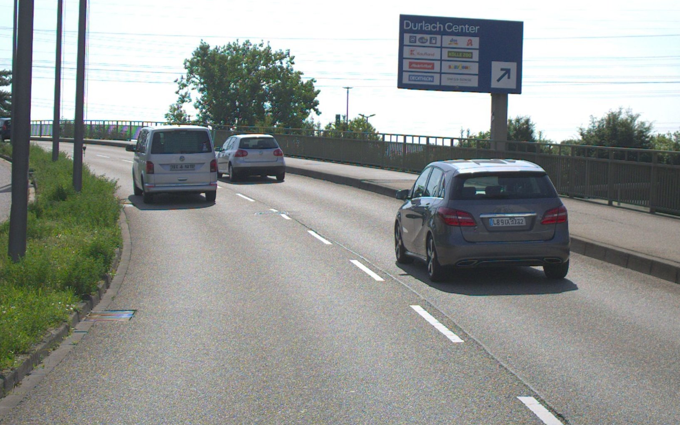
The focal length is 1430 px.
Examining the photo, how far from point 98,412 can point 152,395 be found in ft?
2.91

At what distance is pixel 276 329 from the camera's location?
542 inches

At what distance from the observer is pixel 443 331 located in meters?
13.7

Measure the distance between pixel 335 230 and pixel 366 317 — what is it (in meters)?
12.8

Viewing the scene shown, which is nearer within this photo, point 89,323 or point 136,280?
point 89,323

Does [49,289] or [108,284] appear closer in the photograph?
[49,289]

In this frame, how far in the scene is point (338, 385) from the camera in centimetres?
1038

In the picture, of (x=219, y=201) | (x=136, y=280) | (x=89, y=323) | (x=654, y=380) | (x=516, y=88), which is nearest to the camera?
(x=654, y=380)

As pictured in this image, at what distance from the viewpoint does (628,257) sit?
20224 mm

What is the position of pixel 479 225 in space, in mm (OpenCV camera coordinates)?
(1676, 157, 17166)

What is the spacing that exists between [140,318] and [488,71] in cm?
2577

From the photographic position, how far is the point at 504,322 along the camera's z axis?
1431 centimetres

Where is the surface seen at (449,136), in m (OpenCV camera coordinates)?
(3.35, -2.32, 43.91)

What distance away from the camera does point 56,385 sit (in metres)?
10.2

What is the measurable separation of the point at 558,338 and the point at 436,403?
3977mm

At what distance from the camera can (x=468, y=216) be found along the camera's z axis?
17.2 m

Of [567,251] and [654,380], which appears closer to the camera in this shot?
[654,380]

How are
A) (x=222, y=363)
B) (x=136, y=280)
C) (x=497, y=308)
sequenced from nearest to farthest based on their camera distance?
1. (x=222, y=363)
2. (x=497, y=308)
3. (x=136, y=280)

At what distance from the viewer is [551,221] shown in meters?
17.1

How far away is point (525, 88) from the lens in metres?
39.6

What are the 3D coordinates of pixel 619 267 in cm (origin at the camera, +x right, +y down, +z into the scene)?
(390, 76, 2002)

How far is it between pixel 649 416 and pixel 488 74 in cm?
3069

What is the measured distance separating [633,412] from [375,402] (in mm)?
1716
